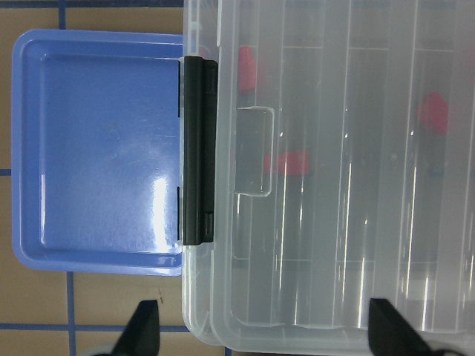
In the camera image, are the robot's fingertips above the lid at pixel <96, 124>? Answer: no
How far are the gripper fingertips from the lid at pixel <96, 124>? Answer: roughly 423 millimeters
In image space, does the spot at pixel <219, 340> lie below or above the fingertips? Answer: below
